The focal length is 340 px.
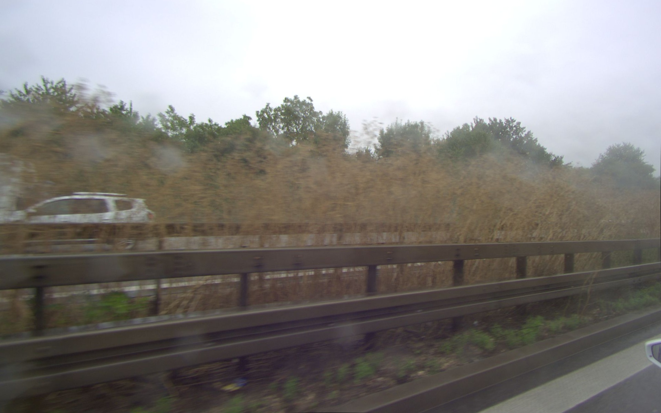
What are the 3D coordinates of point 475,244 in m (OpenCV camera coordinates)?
(1.85, 0.44, 4.38)

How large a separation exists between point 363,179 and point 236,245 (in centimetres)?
165

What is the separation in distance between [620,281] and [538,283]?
2.74 meters

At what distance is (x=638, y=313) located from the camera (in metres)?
4.81

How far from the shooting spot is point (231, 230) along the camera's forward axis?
373 centimetres

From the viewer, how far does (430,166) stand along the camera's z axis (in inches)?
177

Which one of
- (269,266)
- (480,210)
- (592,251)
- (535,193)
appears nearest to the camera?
(269,266)

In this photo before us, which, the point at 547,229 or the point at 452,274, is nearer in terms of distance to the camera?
the point at 452,274

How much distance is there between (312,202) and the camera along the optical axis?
3.57 meters

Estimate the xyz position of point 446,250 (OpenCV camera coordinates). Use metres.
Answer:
(1.26, 0.45, 3.78)

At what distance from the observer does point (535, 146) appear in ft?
226

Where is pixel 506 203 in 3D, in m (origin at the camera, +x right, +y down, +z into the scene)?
(2.72, -0.08, 5.29)

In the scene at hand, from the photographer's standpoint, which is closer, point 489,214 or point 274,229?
point 274,229

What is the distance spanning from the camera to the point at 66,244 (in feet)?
8.92

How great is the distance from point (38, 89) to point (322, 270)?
2.81m

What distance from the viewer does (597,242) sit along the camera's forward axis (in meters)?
5.68

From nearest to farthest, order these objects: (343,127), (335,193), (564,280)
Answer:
(335,193) < (343,127) < (564,280)

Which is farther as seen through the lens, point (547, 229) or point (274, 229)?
point (547, 229)

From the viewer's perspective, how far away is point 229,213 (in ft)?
10.9

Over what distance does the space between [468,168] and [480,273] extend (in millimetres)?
1590

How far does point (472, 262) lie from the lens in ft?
15.6

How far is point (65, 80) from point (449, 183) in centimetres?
393

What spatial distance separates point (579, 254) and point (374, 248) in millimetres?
5004
